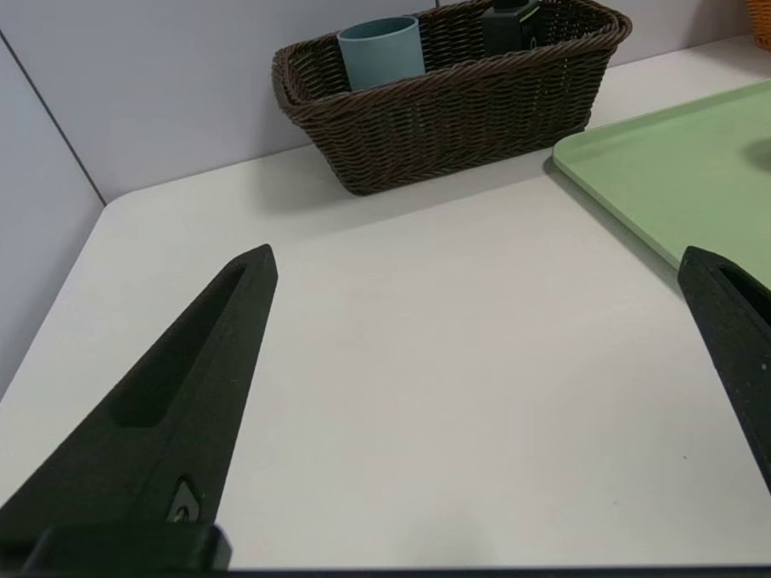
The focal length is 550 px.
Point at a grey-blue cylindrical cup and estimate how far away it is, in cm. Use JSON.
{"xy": [382, 54], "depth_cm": 45.1}
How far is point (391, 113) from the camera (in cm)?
42.8
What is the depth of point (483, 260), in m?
0.387
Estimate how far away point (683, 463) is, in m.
0.241
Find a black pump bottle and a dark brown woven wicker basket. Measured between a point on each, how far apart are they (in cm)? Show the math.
Black pump bottle: at (509, 25), depth ≈ 46.2 cm
Dark brown woven wicker basket: at (453, 111), depth ≈ 44.8 cm
Gap across the image ≈ 9.1 cm
Depth gap = 46.2 - 44.8 = 1.4 cm
Total distance = √(gap across the image² + depth gap²) = √(9.1² + 1.4²) = 9.2 cm
